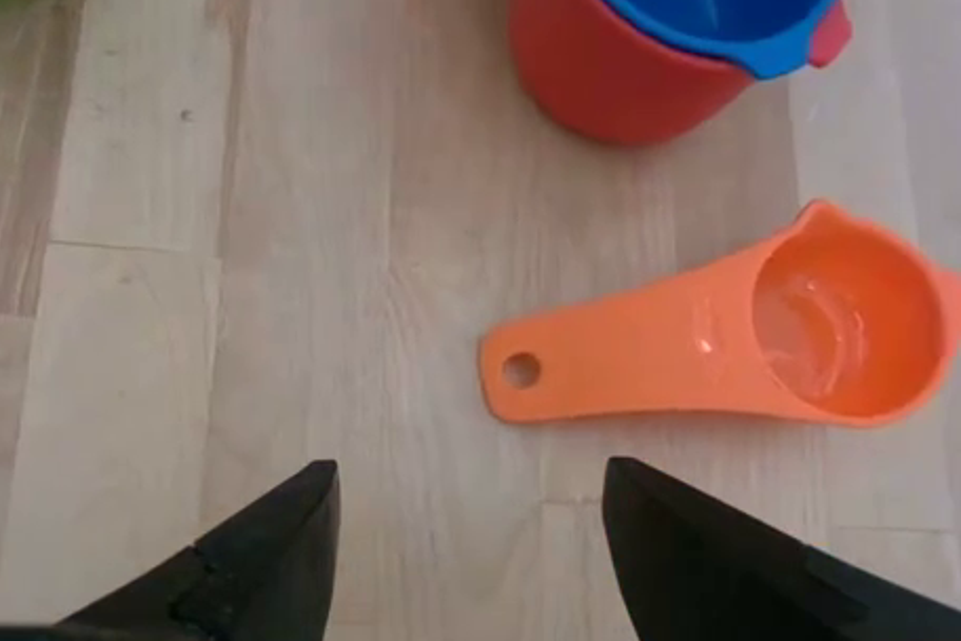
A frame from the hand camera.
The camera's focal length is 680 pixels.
The camera is separated from the orange cup located at 738,346 by 18.3 cm.
Relative to the jaws, the side-to-side position of the orange cup located at 738,346 is 7.9 cm right.
